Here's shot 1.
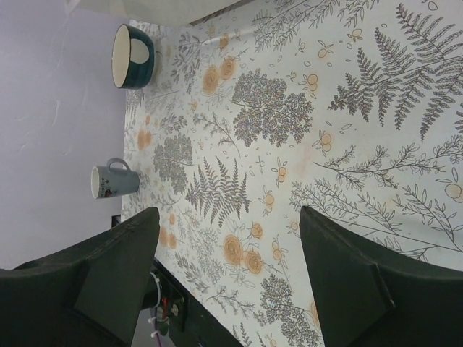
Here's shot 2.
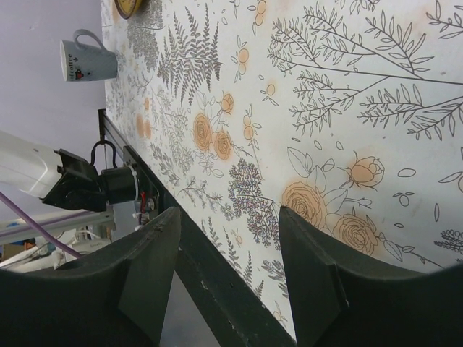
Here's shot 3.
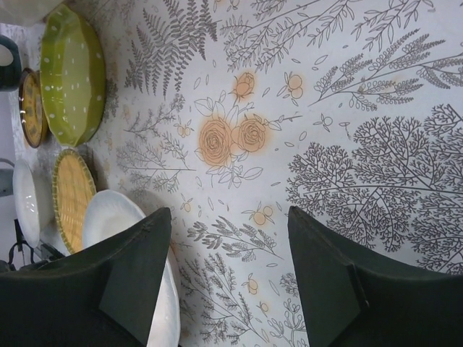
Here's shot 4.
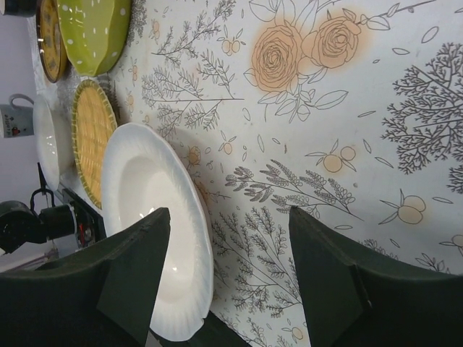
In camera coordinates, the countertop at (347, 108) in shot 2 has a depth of 15.8 cm.
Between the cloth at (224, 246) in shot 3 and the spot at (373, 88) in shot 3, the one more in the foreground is the spot at (373, 88) in shot 3.
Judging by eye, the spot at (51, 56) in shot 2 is 60.7 cm from the camera.
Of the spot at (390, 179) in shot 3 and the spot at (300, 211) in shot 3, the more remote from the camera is the spot at (390, 179) in shot 3.
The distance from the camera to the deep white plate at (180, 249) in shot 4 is 28.7 cm.
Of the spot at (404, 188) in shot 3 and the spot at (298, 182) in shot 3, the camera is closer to the spot at (404, 188) in shot 3.
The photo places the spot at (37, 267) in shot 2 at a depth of 127.4 cm.
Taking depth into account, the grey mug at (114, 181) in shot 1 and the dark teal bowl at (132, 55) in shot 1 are 25.4 cm apart.
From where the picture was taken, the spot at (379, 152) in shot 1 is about 22.3 cm away.
